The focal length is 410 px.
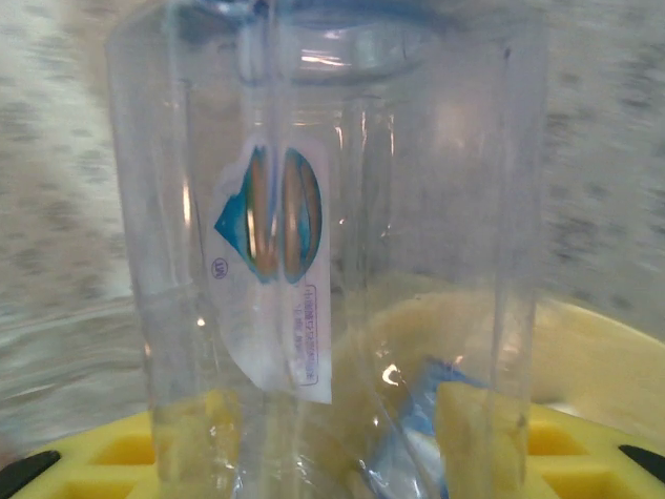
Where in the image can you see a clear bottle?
[331, 207]

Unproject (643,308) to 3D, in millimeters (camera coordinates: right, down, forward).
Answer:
(223, 42, 291)

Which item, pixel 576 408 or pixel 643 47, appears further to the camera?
pixel 576 408

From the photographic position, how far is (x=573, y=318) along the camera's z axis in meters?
0.262

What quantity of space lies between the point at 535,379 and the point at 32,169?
1.926 ft

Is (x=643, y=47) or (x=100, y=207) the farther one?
(x=100, y=207)

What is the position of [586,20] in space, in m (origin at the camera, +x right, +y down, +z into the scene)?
(0.179, -0.162, 0.286)

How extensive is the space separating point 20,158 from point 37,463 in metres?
0.556

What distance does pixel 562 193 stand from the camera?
336 millimetres

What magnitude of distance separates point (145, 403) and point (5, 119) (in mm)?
371

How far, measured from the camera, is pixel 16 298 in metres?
0.591

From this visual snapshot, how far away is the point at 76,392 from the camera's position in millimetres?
523

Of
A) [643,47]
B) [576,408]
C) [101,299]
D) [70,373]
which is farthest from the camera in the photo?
[101,299]

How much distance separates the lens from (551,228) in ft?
1.163

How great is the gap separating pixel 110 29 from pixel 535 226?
486 millimetres

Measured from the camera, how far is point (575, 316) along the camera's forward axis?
0.856ft

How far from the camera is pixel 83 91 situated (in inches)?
18.51

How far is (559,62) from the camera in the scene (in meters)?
0.314
